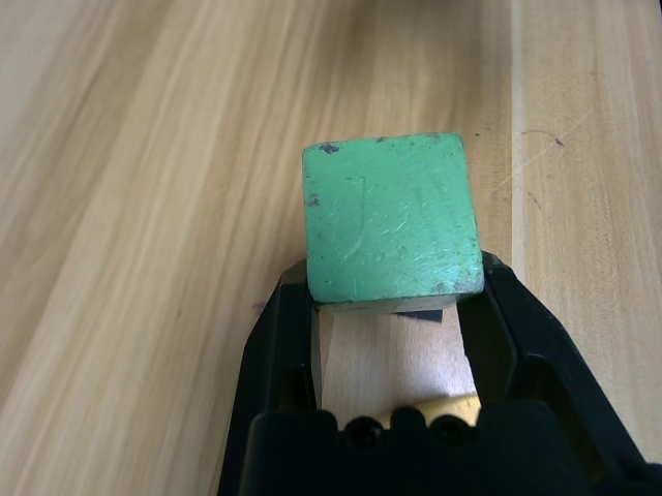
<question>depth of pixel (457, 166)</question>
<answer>10.6cm.</answer>
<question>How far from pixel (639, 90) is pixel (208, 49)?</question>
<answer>25.7cm.</answer>
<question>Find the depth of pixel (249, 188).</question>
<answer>22.0cm.</answer>
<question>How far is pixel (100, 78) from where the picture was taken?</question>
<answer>23.3cm.</answer>
